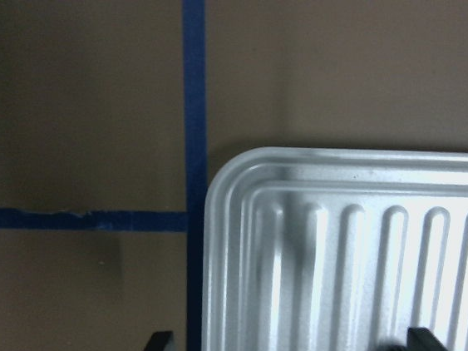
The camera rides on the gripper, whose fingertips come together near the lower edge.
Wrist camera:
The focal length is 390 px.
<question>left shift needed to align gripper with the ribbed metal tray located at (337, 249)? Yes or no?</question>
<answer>No.</answer>
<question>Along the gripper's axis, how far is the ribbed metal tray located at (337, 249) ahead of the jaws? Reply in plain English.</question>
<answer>Ignoring sideways offset, the ribbed metal tray located at (337, 249) is ahead of the fingertips along the approach axis by 0.035 m.</answer>
